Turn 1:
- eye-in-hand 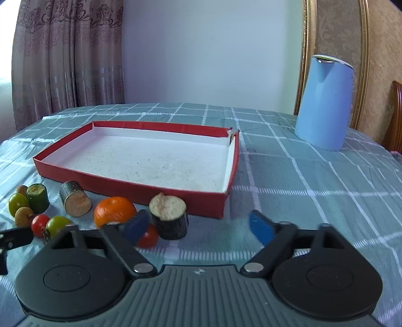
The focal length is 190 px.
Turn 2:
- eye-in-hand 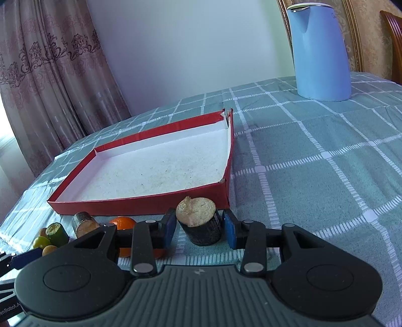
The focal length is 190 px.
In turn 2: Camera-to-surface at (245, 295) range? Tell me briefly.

0.04m from the camera.

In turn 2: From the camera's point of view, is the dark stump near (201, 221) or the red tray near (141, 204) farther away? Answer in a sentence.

The red tray is more distant.

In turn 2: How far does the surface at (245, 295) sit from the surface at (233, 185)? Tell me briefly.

Roughly 0.17m.

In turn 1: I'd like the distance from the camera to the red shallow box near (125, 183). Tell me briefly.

0.20m.

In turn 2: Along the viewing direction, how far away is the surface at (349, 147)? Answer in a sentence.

It's roughly 0.19m from the lens.

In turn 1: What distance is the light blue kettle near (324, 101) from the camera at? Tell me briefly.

Depth: 0.36m.

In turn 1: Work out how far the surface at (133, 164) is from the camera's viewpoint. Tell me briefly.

Somewhere near 0.29m.

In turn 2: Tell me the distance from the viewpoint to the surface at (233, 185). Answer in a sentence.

The camera is 0.21m from the surface at (233, 185).

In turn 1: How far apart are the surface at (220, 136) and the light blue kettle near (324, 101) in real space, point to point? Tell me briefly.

~0.28m

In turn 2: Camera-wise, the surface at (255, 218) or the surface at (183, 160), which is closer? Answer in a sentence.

The nearer one is the surface at (255, 218).

